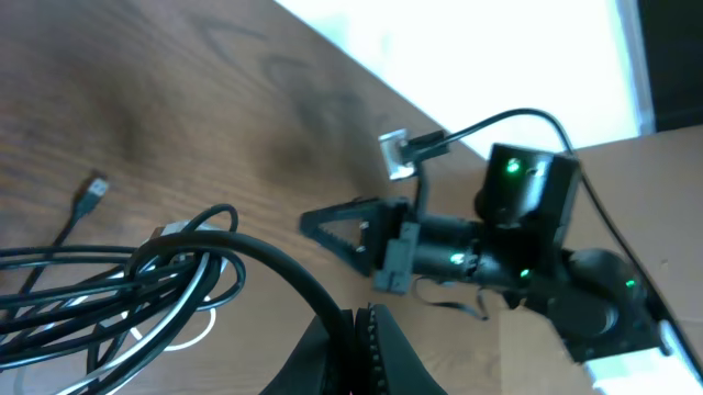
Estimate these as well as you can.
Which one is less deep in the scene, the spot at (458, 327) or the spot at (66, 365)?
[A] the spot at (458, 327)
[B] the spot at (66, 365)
[B]
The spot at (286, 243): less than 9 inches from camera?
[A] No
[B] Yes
[A]
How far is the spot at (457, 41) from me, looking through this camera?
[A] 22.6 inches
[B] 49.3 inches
[A]
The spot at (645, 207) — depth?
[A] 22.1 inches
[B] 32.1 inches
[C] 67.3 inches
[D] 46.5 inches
[B]
